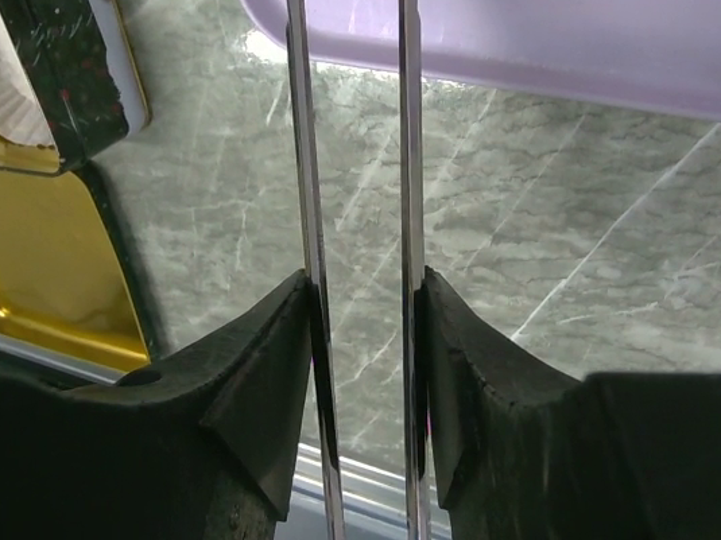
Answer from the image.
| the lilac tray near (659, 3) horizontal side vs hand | right |
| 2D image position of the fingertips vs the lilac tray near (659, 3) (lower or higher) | lower |
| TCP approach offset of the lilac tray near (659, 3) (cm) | 8.4 |
